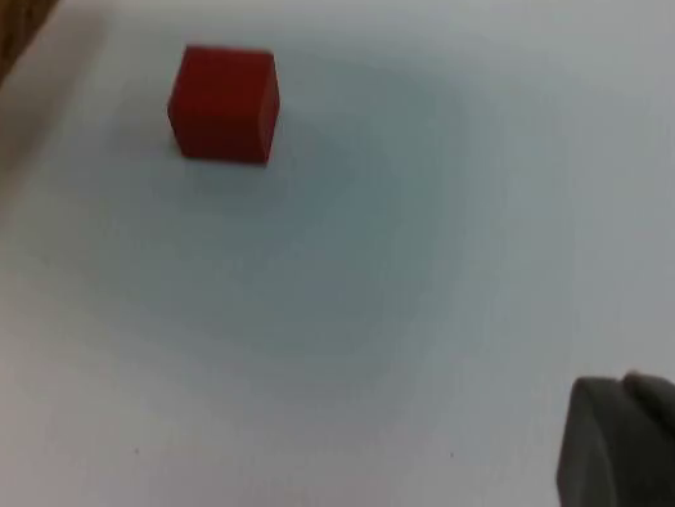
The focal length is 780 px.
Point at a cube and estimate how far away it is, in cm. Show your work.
Pixel: (224, 107)
Edge pixels: (219, 159), (229, 49)
Size in the image = √((229 - 219)² + (159 - 49)²) = 110 px
Actual size ≈ 6.1 cm
Depth = focal length × actual size / size in the image = 780 × 6.1 / 110 = 43.3 cm
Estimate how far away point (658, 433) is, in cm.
9.9
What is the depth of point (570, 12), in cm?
49.9
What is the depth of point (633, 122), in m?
0.449
